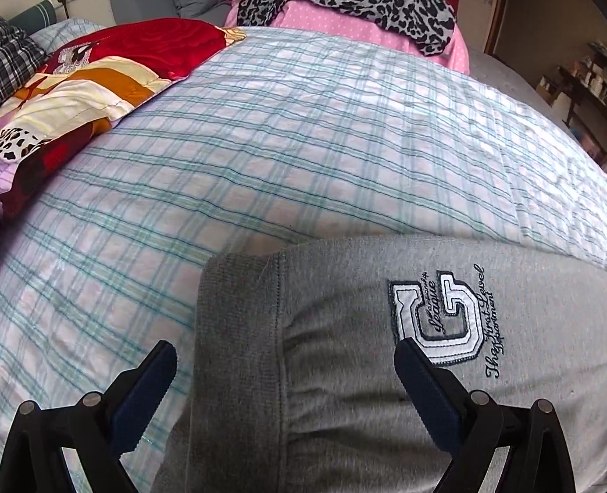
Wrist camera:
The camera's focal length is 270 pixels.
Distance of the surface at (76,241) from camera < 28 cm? yes
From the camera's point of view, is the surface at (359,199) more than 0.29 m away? no
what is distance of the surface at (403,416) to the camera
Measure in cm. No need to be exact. Somewhere near 11 cm.
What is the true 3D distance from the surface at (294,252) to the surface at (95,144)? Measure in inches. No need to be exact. About 10 in.
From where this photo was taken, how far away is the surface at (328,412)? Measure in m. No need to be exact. Depth: 0.11 m.
